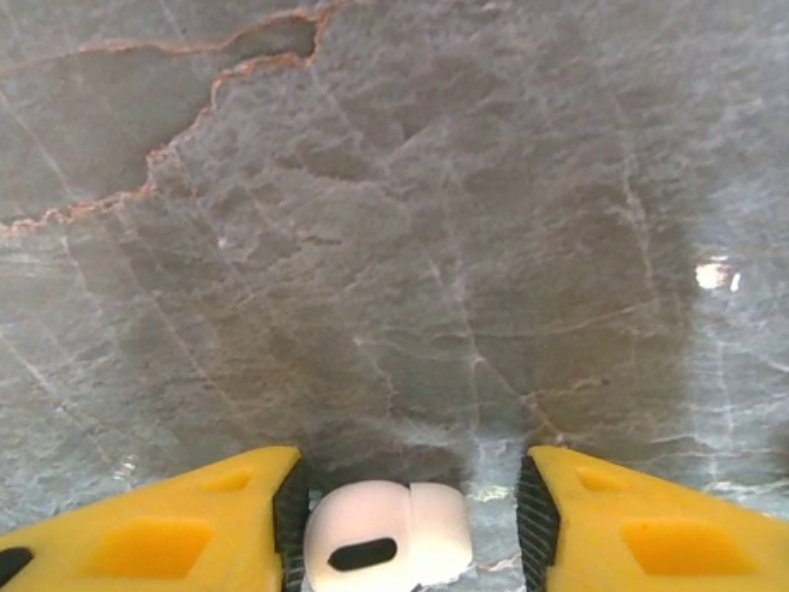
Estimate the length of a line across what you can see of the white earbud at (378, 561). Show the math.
Physical size ≈ 2.1 cm
Edges: (306, 561), (469, 561)
Size in the image = 469 - 306 = 163 px
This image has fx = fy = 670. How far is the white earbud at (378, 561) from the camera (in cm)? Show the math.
Depth = focal length · physical size / size in the image = 670 · 2.1 / 163 = 8.6 cm
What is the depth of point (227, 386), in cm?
8.8
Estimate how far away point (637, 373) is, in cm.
8.3
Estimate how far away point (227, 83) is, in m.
0.070
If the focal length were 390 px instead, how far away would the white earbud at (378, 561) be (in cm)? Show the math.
Depth = focal length · physical size / size in the image = 390 · 2.1 / 163 = 5.0 cm
